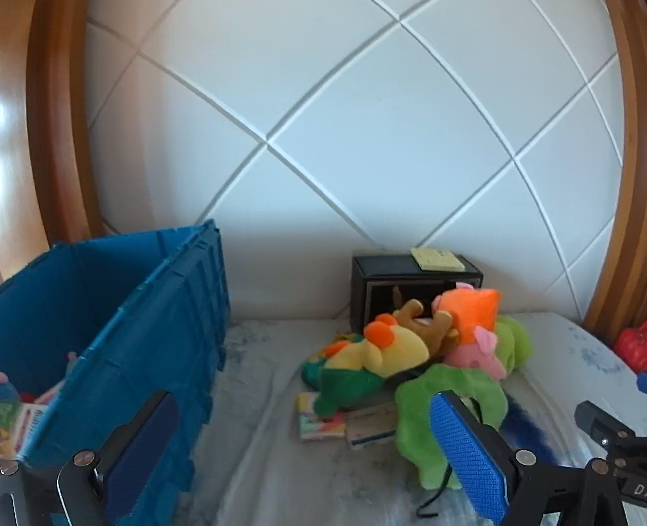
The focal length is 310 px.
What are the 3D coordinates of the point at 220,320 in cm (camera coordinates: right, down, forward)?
(-18.0, 9.8, 50.9)

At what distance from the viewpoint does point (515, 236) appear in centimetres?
72.8

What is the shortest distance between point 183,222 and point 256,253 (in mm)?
200

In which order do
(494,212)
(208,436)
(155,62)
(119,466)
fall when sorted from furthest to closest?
(494,212) > (155,62) > (208,436) > (119,466)

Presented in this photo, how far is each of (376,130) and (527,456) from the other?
26.31 inches

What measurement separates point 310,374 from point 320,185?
40.6 cm

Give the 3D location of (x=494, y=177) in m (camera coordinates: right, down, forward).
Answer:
(0.428, -0.225, 0.667)

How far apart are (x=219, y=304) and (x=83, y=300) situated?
38.5cm

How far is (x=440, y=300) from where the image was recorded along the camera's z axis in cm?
54.6

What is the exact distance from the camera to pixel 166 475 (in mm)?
243

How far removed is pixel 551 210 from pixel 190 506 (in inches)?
42.16

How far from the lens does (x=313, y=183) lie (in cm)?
67.3

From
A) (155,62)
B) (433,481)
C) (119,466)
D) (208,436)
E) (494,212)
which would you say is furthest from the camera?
(494,212)

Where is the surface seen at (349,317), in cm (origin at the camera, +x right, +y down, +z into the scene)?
(6.6, 13.7, 76.4)

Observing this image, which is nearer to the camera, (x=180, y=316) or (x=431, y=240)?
(x=180, y=316)

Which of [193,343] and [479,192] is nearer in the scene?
[193,343]

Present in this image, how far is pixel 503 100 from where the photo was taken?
58.5 centimetres

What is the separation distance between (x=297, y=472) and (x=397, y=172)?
63.1 centimetres

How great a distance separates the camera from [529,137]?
0.618 metres

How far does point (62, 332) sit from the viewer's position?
0.474 metres

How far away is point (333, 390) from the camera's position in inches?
17.22

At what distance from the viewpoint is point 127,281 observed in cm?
56.8
